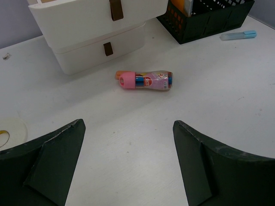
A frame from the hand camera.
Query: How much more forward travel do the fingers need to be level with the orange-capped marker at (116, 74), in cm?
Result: 26.9 cm
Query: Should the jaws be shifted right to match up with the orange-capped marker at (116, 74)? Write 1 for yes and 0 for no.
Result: 0
